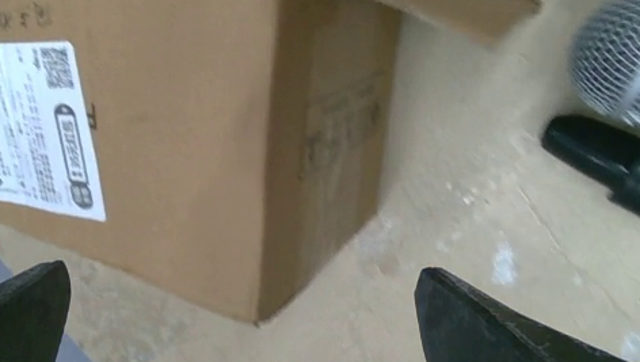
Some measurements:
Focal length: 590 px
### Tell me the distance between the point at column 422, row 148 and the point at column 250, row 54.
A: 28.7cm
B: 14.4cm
B

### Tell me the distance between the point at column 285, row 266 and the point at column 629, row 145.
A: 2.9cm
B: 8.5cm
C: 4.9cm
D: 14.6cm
D

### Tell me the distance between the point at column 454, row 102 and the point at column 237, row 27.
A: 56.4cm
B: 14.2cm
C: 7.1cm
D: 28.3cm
B

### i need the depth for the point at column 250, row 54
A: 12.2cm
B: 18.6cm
B

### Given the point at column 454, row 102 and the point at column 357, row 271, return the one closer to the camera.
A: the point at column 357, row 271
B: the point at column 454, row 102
B

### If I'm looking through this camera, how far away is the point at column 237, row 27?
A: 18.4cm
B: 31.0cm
A

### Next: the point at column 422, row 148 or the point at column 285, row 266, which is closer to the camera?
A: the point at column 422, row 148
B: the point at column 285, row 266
B

